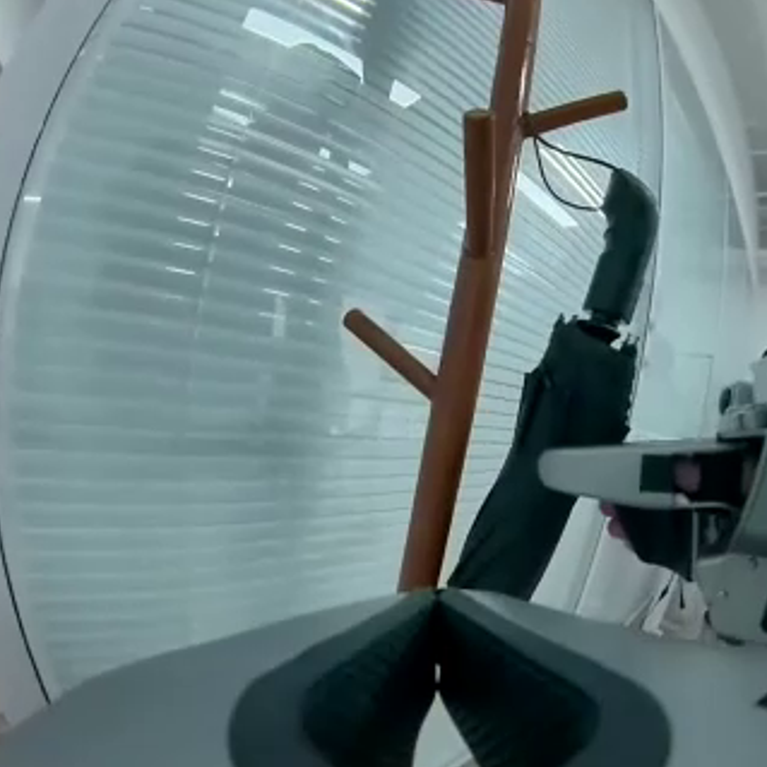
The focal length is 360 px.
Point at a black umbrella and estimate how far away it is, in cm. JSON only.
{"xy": [575, 402], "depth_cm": 21.2}
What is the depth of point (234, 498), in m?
0.31
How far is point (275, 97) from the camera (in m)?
0.25
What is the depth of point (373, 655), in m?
0.07
